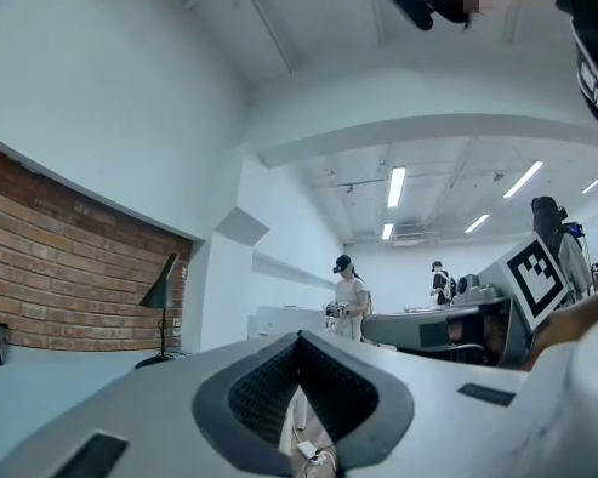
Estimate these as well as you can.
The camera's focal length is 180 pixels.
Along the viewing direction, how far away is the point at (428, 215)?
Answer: It's 14.8 ft away.
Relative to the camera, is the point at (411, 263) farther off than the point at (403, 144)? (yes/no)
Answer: Yes.
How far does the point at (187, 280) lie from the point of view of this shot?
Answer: I'd estimate 3.3 ft.
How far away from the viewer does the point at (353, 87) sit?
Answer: I'd estimate 3.7 ft.
